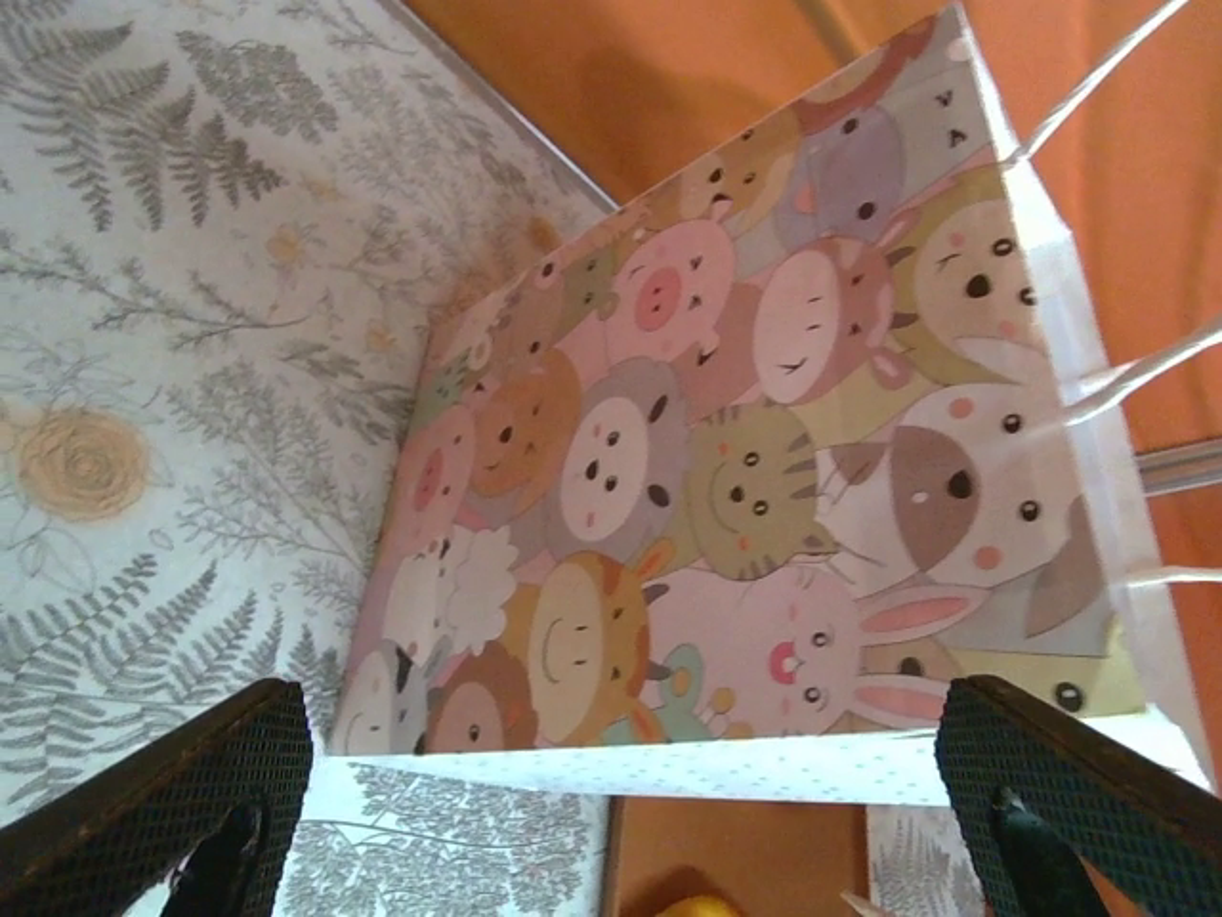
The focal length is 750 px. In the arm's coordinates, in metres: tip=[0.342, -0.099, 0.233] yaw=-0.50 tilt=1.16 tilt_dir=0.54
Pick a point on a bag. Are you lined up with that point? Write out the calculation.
Bag: at (753, 476)
Where the gripper would land if lowered vertically: (78, 774)
Error right in the picture ≈ 0.087 m
Error up in the picture ≈ 0.072 m
Picture right, in the arm's axes = (cos(yaw), sin(yaw)) = (cos(-0.50), sin(-0.50)) = (0.878, -0.479)
Picture up, in the arm's axes = (-sin(yaw), cos(yaw)) = (0.479, 0.878)
Move = error right · picture right + error up · picture up = 0.087 · (0.878, -0.479) + 0.072 · (0.479, 0.878) = (0.111, 0.022) m
Goal = tip + move = (0.342, -0.099) + (0.111, 0.022) = (0.453, -0.077) m
Length of the move = √(0.111² + 0.022²) = 0.113 m
Lined up (within 0.02 m)? 0.113 ≥ 0.02, so no
